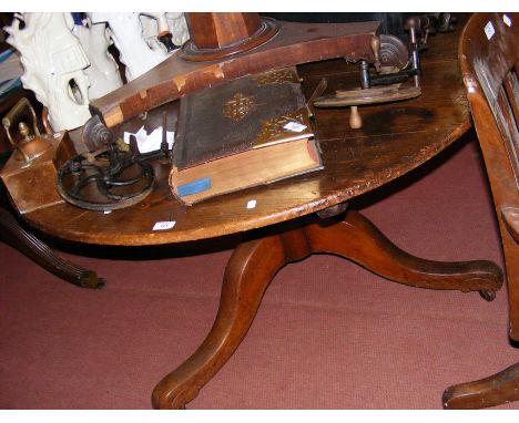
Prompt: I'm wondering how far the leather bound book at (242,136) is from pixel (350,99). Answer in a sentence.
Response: The actual distance between pixel (350,99) and the leather bound book at (242,136) is close to 0.28 metres.

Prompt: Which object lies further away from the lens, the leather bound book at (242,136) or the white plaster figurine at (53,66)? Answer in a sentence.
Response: Of the pair the leather bound book at (242,136) and the white plaster figurine at (53,66), the one farther out is the white plaster figurine.

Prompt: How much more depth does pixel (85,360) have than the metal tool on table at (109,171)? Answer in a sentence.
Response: Taking the metal tool on table at (109,171) as the reference, pixel (85,360) is farther away by 0.87 metres.

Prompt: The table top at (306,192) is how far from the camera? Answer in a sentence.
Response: The camera depth at the table top at (306,192) is 1.80 metres.

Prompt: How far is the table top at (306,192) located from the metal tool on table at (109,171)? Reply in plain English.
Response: Straight-line distance, the table top at (306,192) to the metal tool on table at (109,171): 0.47 metres.

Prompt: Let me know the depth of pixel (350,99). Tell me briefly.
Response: The photo places pixel (350,99) at a depth of 1.97 metres.

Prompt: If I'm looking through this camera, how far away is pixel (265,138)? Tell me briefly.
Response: The camera's distance to pixel (265,138) comes out to 1.80 metres.

